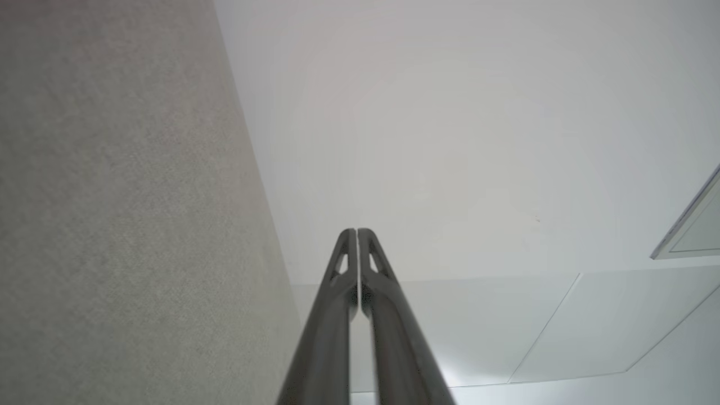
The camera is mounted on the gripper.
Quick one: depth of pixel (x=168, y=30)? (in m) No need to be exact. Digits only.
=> 0.21
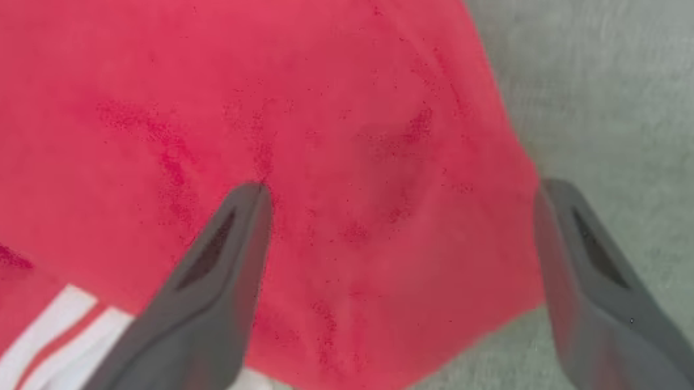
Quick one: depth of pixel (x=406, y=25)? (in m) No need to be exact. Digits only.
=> 0.14
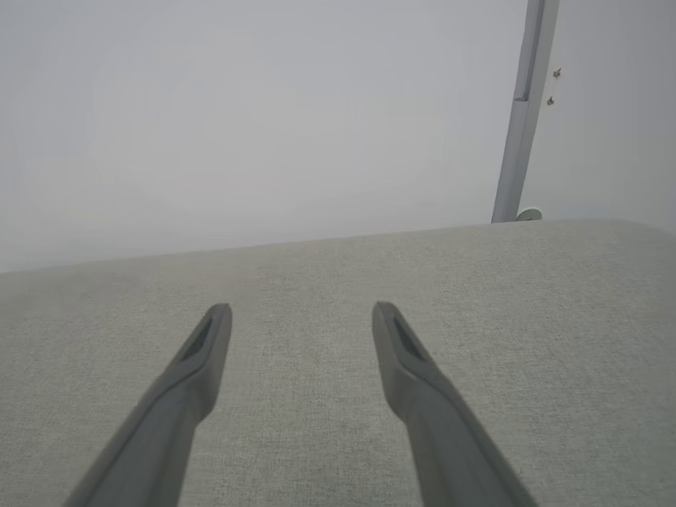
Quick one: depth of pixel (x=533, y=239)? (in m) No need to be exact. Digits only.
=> 0.41
